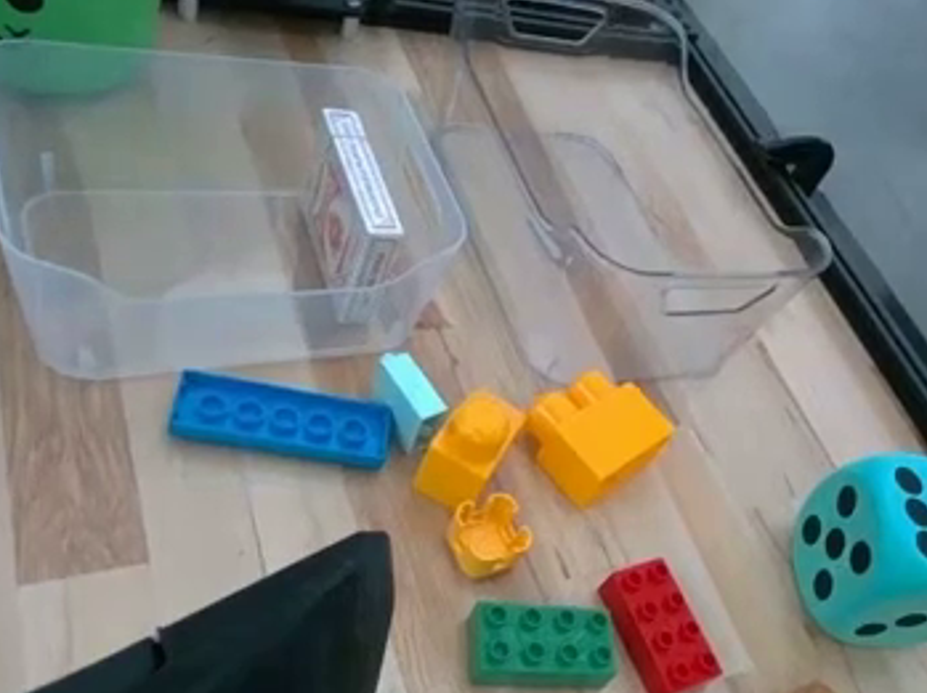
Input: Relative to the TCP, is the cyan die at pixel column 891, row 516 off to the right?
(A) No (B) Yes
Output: B
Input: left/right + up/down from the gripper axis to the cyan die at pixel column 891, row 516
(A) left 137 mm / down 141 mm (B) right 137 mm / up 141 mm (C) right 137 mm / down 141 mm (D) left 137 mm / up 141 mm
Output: C
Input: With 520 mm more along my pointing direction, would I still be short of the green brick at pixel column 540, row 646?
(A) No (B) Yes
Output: A
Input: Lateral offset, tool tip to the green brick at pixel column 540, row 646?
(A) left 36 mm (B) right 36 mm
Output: A
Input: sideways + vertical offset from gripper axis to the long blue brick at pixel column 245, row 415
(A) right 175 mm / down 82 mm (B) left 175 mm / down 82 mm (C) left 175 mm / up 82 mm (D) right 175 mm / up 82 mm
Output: B
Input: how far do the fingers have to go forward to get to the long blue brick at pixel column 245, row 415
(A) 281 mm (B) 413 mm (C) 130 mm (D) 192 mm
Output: A
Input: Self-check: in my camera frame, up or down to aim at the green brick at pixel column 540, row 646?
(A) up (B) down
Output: B
